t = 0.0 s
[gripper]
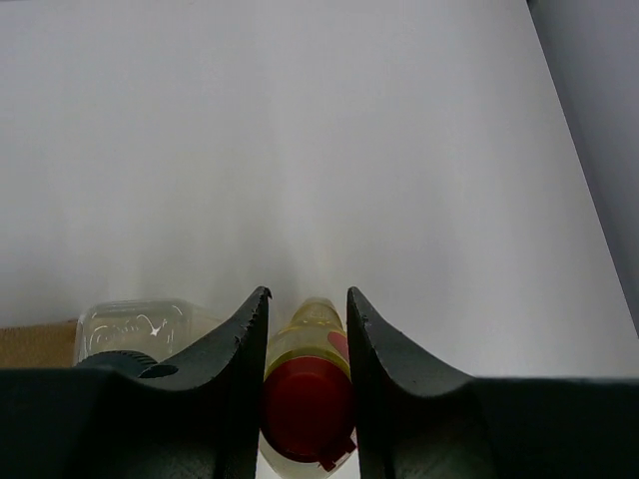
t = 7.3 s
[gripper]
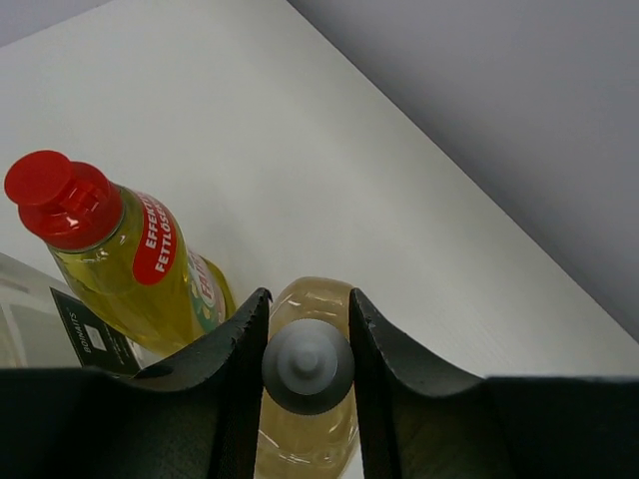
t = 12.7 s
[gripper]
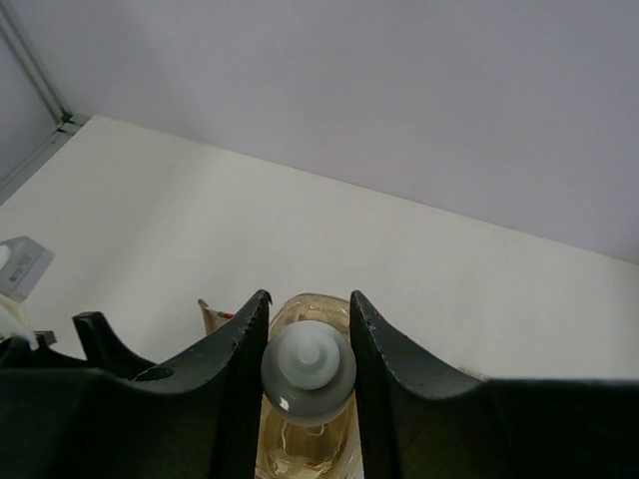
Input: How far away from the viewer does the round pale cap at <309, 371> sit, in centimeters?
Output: 11.0 cm
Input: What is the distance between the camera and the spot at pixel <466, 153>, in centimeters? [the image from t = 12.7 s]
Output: 60.6 cm
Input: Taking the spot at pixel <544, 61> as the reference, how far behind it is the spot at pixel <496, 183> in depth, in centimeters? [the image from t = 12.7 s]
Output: 16.8 cm
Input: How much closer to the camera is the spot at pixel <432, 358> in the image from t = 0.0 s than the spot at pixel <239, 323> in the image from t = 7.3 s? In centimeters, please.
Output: 2.1 cm
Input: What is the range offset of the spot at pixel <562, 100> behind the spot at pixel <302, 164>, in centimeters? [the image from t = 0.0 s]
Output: 5.5 cm
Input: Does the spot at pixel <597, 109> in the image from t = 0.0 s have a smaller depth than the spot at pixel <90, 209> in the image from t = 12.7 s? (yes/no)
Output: yes
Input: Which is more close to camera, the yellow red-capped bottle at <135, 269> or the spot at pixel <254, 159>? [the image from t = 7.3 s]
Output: the yellow red-capped bottle at <135, 269>
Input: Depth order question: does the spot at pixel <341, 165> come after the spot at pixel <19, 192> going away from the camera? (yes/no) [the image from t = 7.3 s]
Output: yes
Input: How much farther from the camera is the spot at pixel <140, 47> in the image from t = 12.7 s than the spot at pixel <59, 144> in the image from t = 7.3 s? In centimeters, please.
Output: 26.8 cm
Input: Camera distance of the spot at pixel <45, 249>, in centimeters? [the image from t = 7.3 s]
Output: 32.9 cm
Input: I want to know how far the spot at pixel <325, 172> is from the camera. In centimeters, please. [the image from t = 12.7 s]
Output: 74.0 cm
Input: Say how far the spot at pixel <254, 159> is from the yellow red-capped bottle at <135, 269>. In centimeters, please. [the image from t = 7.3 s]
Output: 23.4 cm
